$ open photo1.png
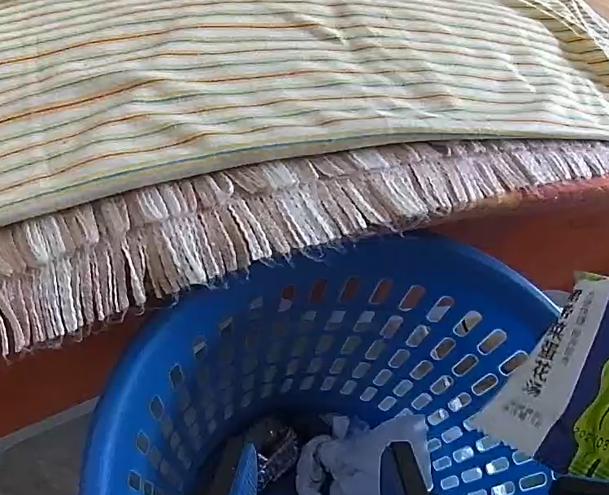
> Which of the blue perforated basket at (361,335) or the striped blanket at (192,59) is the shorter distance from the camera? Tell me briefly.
Closer: the striped blanket
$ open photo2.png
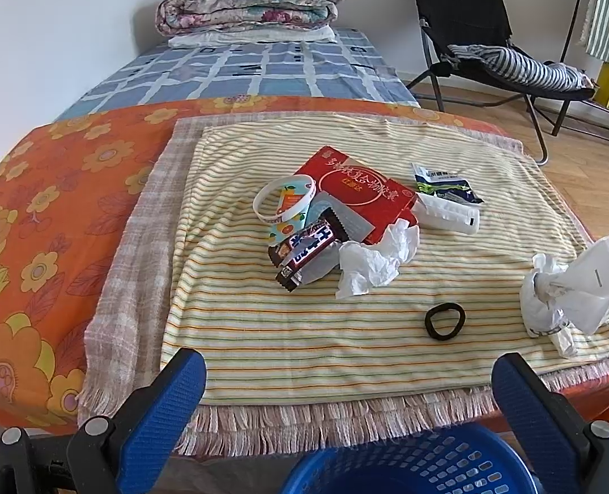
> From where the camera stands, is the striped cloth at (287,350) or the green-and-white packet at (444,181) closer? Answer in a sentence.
Pretty sure it's the striped cloth.
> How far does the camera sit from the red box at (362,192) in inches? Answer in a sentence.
I'd say 14.7 inches.
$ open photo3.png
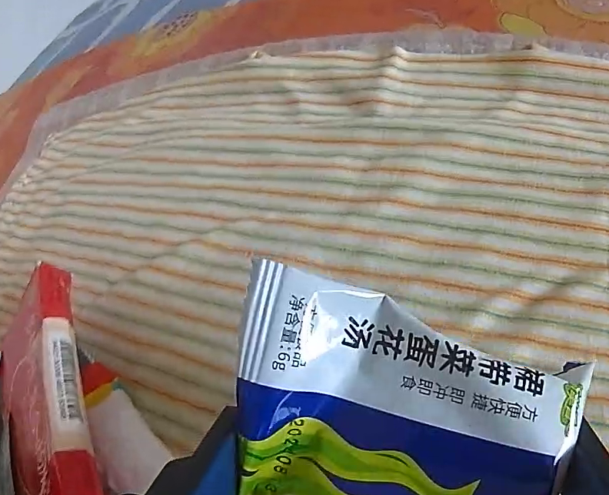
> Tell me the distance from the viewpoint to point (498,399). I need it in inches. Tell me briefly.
Roughly 3.4 inches.
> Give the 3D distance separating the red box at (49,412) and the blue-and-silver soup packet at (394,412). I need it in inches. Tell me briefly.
Around 5.0 inches.
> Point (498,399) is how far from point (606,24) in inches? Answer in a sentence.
They're about 12.0 inches apart.
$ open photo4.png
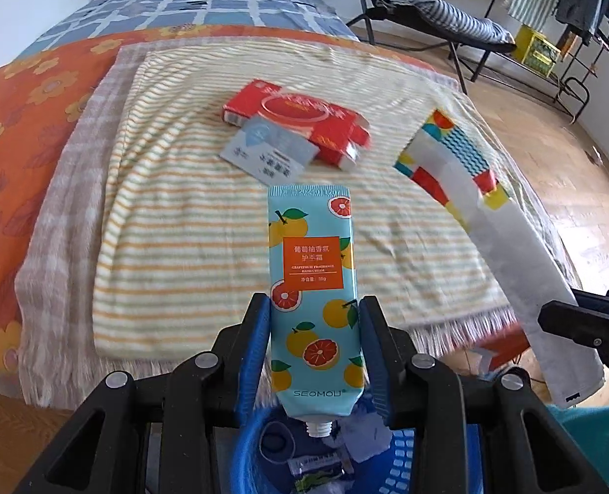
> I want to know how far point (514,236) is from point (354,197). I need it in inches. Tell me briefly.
Somewhere around 6.6 inches.
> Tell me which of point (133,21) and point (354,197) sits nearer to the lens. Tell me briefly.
Point (354,197).
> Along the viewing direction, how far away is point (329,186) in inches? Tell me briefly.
About 5.3 inches from the camera.
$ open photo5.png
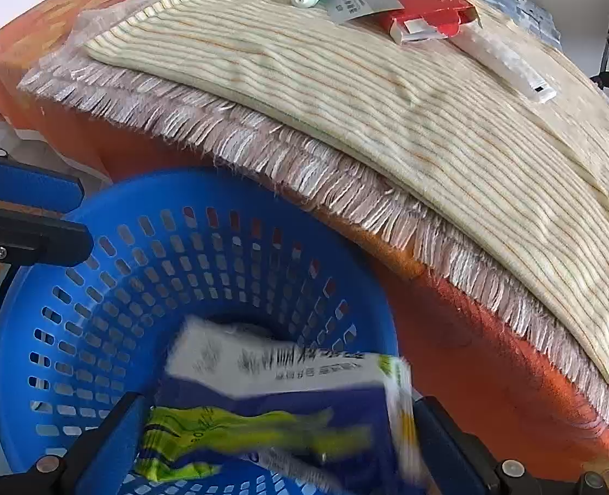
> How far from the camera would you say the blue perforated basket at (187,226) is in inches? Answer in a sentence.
I'd estimate 9.9 inches.
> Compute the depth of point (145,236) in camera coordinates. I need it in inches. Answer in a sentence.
I'd estimate 9.7 inches.
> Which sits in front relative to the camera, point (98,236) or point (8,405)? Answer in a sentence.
It looks like point (8,405) is nearer.
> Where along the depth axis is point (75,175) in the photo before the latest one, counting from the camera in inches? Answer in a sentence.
I'd say 9.1 inches.
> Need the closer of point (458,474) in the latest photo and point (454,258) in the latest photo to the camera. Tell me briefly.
point (458,474) in the latest photo
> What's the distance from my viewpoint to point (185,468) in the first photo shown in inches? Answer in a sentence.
I'd say 12.5 inches.
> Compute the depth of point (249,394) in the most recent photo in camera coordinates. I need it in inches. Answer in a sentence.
It's about 3.9 inches away.
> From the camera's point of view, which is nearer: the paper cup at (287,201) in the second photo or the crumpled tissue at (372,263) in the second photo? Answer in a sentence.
It looks like the crumpled tissue is nearer.
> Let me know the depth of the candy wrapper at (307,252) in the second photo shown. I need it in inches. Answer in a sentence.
I'd estimate 12.6 inches.
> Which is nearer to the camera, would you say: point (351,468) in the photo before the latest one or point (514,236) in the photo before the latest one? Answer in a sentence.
The nearer one is point (514,236) in the photo before the latest one.
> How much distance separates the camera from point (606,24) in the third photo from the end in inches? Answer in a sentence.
I'd estimate 10.1 inches.
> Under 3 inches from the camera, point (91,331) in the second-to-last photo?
No.
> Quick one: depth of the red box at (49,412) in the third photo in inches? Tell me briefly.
Roughly 5.7 inches from the viewpoint.
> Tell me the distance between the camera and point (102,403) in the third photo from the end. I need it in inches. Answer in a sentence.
Point (102,403) in the third photo from the end sits about 6.8 inches away.
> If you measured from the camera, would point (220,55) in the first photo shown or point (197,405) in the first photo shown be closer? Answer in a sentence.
That would be point (220,55) in the first photo shown.
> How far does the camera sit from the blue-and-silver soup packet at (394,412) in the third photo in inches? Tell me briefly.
Approximately 3.7 inches.
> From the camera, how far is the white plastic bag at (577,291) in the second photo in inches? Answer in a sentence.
I'd say 10.2 inches.
